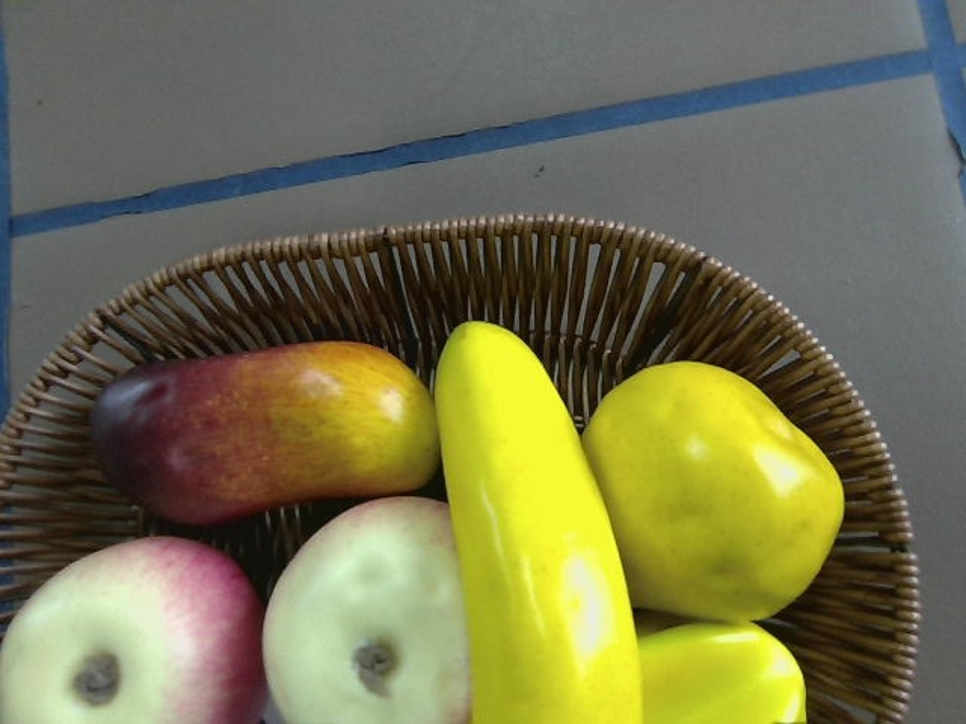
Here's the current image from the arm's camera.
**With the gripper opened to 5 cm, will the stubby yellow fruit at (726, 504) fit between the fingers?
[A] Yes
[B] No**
[B] No

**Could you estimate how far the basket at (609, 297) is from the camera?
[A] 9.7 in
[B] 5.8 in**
[A] 9.7 in

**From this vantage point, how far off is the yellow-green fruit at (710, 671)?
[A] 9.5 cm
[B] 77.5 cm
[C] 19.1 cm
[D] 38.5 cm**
[C] 19.1 cm

